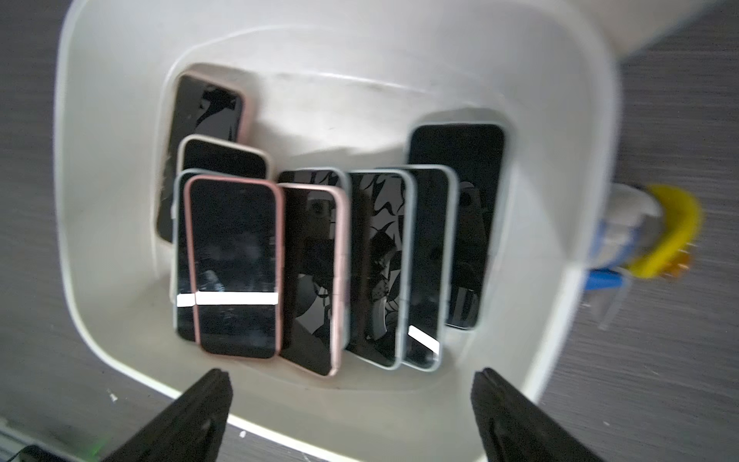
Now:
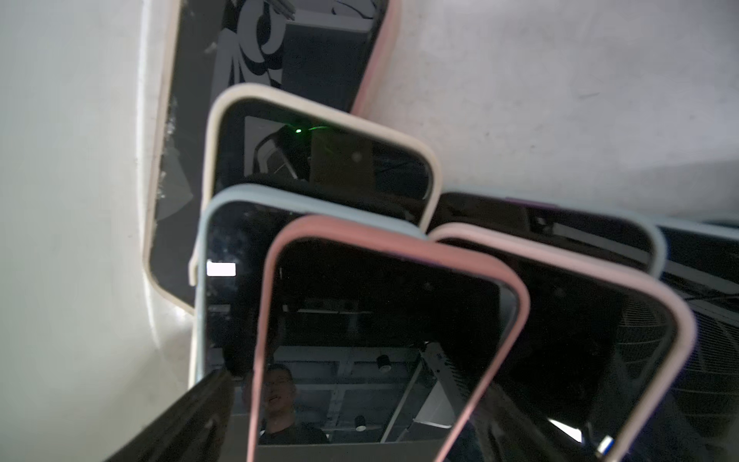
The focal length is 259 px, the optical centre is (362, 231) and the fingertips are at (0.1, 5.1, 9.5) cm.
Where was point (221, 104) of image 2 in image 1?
[183, 142]
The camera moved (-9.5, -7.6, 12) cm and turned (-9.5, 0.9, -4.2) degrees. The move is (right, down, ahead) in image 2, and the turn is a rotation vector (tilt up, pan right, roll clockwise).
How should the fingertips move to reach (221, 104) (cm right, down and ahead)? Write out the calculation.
Same point in image 1: (183, 142)
Lens distortion: small, but non-square pixels can throw off triangulation
Estimated depth ≈ 7.9 cm
Right of the camera ≈ -4.3 cm
Down from the camera ≈ -3.6 cm
From the fingertips = (right, down, depth) - fingertips = (-4.3, -3.6, 7.9) - (0.1, 5.1, 9.5) = (-4.4, -8.7, -1.6) cm
Between the fingers? no
